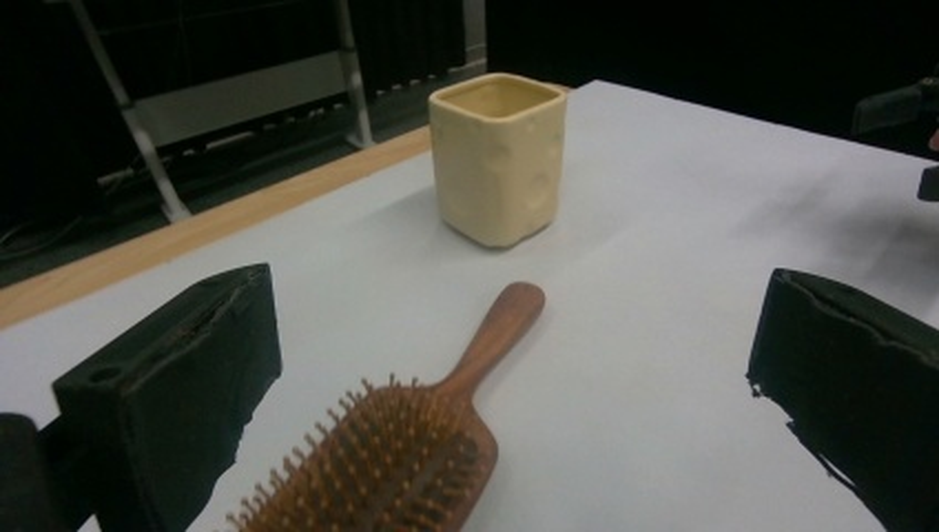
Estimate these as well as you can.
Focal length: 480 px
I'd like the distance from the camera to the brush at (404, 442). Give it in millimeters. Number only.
227
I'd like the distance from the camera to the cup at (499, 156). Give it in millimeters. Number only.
333
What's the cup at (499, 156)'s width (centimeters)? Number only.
10.0
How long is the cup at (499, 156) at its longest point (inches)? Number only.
5.6
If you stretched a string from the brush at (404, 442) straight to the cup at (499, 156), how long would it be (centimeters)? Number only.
19.8
